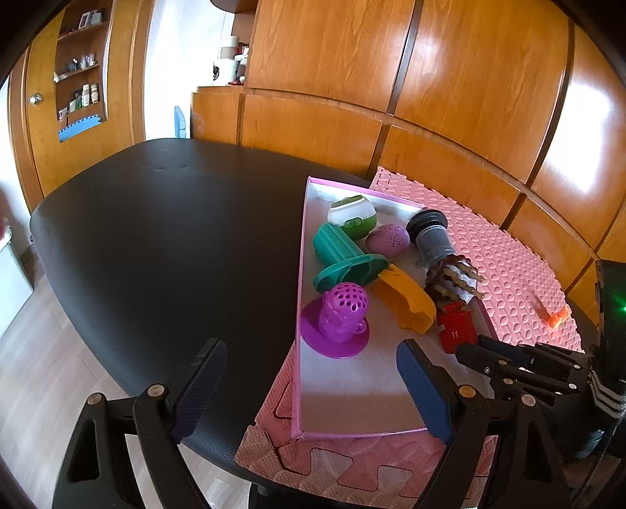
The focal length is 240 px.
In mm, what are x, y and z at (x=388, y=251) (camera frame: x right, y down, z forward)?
(78, -22, 234)

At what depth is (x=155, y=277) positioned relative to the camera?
8.63 inches

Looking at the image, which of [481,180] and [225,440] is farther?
[481,180]

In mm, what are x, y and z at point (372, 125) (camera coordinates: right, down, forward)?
(139, -338, 462)

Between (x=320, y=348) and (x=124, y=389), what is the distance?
17.6 centimetres

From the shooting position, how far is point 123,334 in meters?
0.17

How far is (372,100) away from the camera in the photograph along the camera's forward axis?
423mm

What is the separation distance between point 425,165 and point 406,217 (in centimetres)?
24.7

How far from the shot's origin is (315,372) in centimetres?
15.7

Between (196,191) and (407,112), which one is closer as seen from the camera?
(196,191)

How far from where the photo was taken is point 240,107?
20.86 inches

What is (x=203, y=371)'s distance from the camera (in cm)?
8.3

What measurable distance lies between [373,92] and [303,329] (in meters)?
0.52

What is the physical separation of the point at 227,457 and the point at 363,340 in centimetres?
13.3

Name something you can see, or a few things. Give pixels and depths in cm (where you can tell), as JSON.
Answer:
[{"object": "purple strainer cup", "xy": [340, 317], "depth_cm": 15.6}, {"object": "pink-rimmed tray", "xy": [303, 274]}, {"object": "teal mould", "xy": [344, 259], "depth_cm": 19.8}, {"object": "red block", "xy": [456, 329], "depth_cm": 17.9}, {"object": "black table", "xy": [164, 227], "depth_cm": 28.3}]

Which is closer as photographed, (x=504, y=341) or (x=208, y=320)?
(x=208, y=320)

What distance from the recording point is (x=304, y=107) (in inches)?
19.03

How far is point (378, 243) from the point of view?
0.774 ft
